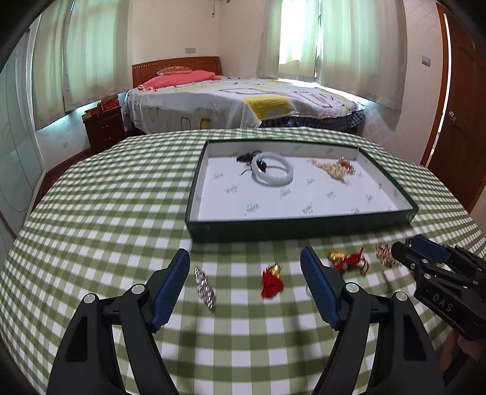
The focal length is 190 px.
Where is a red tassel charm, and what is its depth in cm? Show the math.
Location: (272, 281)
Edge pixels: (261, 280), (282, 280)
Span in pixels = 282 - 261 = 21 px
True span ≈ 1.8 cm
Depth = focal length · true span / span in pixels = 190 · 1.8 / 21 = 16.3 cm
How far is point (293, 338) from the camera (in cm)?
11.9
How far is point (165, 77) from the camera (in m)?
1.60
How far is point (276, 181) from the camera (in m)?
0.27
